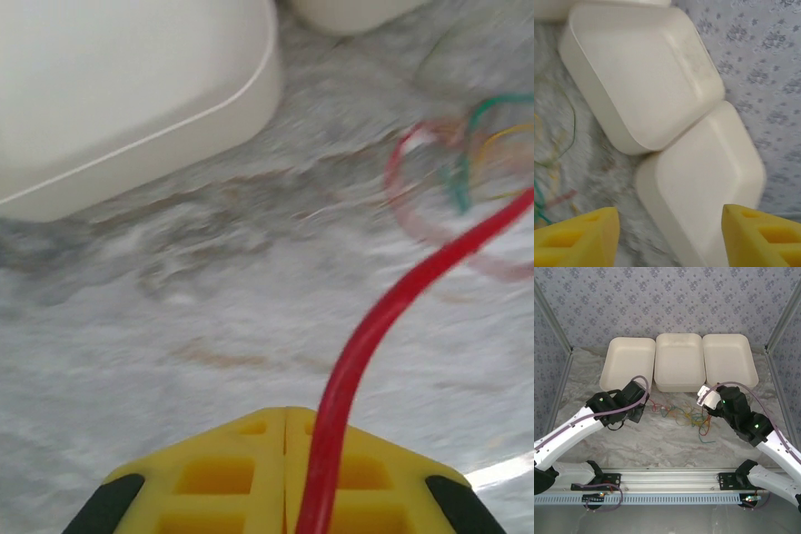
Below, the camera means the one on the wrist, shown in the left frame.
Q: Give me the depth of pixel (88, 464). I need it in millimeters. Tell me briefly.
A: The camera is separated from pixel (88, 464) by 324 millimeters.
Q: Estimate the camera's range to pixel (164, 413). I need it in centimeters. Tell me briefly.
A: Along the camera's viewing axis, pixel (164, 413) is 31.6 centimeters out.
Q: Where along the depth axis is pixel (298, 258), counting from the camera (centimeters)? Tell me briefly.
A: The range from the camera to pixel (298, 258) is 30.8 centimeters.
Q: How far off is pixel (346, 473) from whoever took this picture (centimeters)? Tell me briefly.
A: Pixel (346, 473) appears at a camera distance of 7.2 centimeters.
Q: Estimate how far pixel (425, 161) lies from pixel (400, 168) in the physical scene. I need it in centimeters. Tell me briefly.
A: A string stretched from pixel (400, 168) to pixel (425, 161) would measure 1.8 centimeters.
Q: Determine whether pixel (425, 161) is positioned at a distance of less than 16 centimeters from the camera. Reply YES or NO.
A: NO
